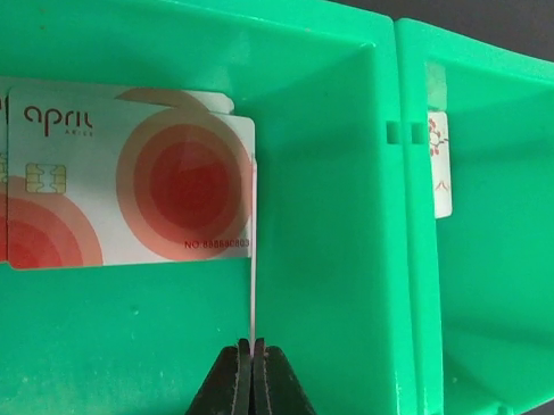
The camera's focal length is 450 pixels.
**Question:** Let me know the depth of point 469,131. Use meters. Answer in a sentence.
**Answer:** The distance between the lens and point 469,131 is 0.236 meters.

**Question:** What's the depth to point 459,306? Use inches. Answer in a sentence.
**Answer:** The range from the camera to point 459,306 is 9.7 inches.

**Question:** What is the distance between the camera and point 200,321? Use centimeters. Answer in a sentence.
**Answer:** The range from the camera to point 200,321 is 17.8 centimeters.

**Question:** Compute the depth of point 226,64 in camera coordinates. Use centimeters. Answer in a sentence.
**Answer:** In camera coordinates, point 226,64 has a depth of 13.3 centimeters.

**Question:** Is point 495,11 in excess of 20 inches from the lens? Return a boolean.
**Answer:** False

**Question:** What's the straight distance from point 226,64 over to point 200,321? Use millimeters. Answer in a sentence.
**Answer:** Point 226,64 and point 200,321 sit about 100 millimeters from each other.

